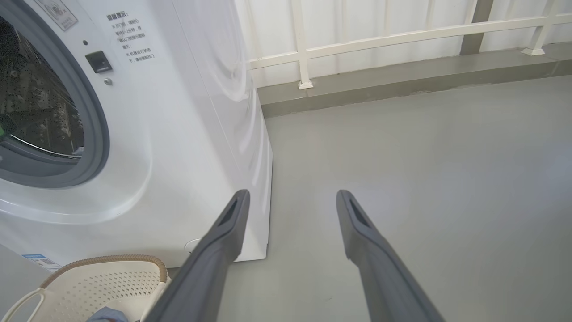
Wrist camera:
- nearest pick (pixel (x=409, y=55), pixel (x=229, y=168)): pixel (x=229, y=168)
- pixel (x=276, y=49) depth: 954 mm
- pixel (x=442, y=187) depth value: 566 mm
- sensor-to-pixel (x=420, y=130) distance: 765 mm
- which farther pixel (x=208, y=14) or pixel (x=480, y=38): pixel (x=480, y=38)
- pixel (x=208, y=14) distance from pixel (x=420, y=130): 749 mm
